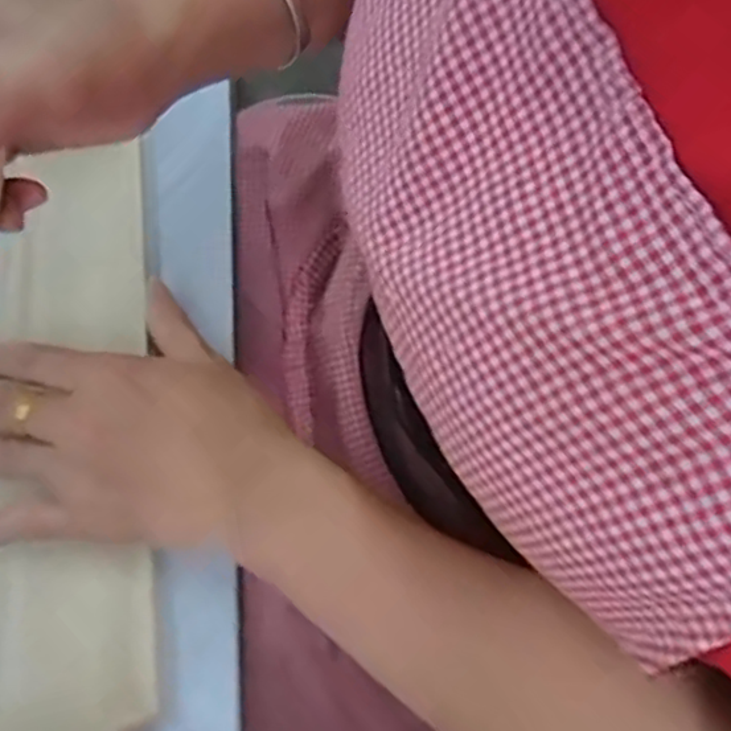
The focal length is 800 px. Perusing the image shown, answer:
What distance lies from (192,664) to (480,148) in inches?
10.60

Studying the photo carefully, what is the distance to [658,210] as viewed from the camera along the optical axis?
0.177 metres

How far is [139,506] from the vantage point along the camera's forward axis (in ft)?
1.160

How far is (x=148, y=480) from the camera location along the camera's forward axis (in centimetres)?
35.8

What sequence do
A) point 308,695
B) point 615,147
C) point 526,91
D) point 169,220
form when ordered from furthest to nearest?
point 308,695 → point 169,220 → point 526,91 → point 615,147

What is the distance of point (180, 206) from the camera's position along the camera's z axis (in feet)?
1.438

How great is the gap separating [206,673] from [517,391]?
0.778 feet

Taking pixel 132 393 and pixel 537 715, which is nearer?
pixel 537 715

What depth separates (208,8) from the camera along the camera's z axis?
296mm

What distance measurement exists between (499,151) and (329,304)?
0.872 feet

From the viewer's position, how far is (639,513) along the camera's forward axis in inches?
7.56

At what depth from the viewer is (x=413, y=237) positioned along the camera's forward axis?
24.0 centimetres

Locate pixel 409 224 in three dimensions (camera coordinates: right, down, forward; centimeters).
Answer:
(1.3, -4.4, 24.1)

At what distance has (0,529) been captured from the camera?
357 millimetres

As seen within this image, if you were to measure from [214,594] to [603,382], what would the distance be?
252mm

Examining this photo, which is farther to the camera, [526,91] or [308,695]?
[308,695]

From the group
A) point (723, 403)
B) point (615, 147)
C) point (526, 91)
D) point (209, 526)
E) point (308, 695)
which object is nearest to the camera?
point (723, 403)

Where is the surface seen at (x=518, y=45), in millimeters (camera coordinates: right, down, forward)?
(42, -87, 209)

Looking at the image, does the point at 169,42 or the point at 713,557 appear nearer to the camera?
the point at 713,557

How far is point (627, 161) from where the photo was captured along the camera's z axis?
184 millimetres

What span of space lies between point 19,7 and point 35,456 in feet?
0.642

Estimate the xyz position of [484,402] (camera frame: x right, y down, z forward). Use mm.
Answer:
(32, 9, 218)

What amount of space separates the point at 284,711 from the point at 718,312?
1.382 feet
